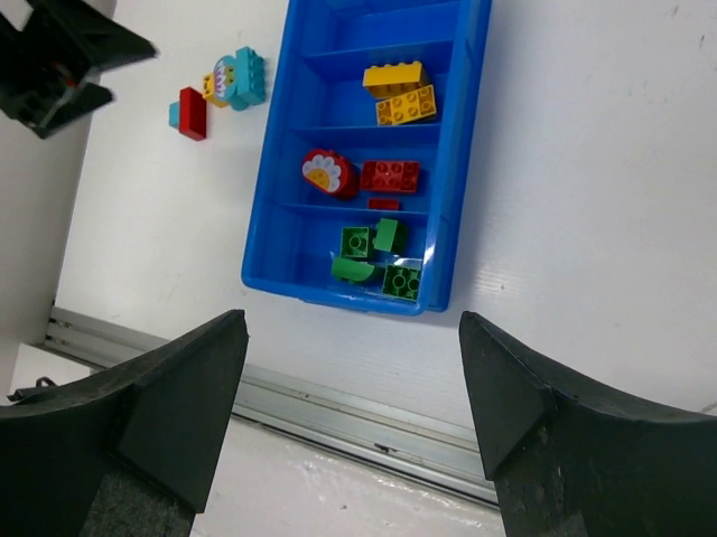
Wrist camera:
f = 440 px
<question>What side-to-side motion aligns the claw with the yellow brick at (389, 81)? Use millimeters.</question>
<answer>25 millimetres to the right</answer>
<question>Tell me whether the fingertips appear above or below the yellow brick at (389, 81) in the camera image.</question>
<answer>below</answer>
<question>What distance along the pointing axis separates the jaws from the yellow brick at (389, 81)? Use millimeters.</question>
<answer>355 millimetres</answer>
